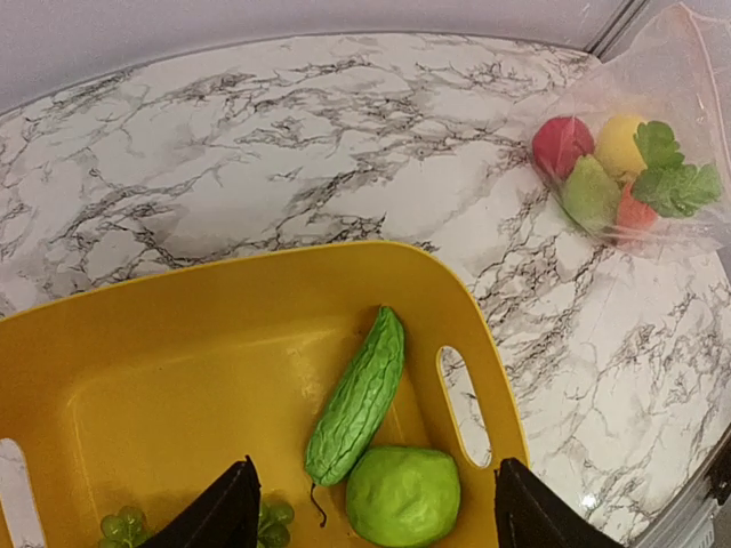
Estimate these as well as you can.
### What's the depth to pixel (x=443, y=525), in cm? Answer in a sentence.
Looking through the camera, pixel (x=443, y=525) is about 20 centimeters away.

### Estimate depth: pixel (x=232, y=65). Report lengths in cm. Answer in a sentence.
From the look of it, pixel (x=232, y=65) is 38 centimeters from the camera.

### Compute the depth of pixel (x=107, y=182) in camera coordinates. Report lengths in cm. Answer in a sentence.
From the viewpoint of this photo, pixel (x=107, y=182) is 30 centimeters away.

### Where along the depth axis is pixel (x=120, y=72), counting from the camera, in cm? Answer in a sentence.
From the look of it, pixel (x=120, y=72) is 34 centimeters from the camera.

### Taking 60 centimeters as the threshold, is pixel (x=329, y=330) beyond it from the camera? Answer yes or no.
no

